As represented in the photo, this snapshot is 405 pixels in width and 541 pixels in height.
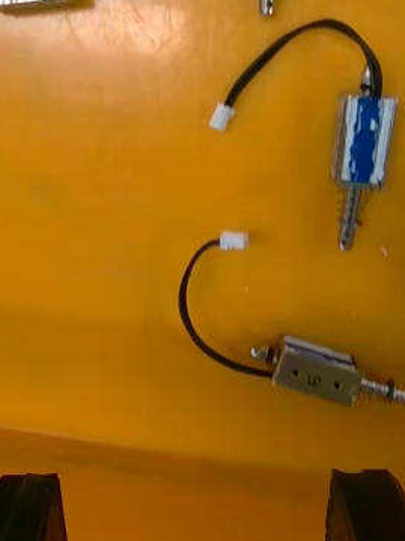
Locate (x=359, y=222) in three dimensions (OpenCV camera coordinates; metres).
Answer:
(0.054, -0.017, 0.203)

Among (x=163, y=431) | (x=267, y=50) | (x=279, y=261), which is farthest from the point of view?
(x=163, y=431)

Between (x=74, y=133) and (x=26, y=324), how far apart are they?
7.6cm

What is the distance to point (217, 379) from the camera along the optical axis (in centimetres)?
22.8

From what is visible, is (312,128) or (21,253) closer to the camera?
(312,128)

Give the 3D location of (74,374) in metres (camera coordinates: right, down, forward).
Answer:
(-0.049, 0.040, 0.233)

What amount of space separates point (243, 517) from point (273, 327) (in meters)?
0.07

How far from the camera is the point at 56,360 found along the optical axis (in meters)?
0.23

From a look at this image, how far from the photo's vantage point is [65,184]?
209mm

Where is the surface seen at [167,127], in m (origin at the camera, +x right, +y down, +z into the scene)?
(-0.012, -0.049, 0.200)

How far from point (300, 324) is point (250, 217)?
0.144 ft

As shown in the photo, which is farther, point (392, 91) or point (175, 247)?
point (175, 247)

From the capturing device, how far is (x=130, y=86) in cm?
19.6

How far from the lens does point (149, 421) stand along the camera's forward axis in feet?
0.78

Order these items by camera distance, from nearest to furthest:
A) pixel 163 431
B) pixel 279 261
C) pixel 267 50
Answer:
pixel 267 50 < pixel 279 261 < pixel 163 431

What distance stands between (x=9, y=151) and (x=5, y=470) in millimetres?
117

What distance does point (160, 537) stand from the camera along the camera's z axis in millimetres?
208

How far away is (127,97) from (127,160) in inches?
0.86

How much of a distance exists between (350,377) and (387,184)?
0.223 ft

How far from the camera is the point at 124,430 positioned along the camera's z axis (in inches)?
9.40

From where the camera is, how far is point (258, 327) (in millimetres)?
220

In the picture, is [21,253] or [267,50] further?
[21,253]

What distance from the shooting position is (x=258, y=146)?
7.86 inches
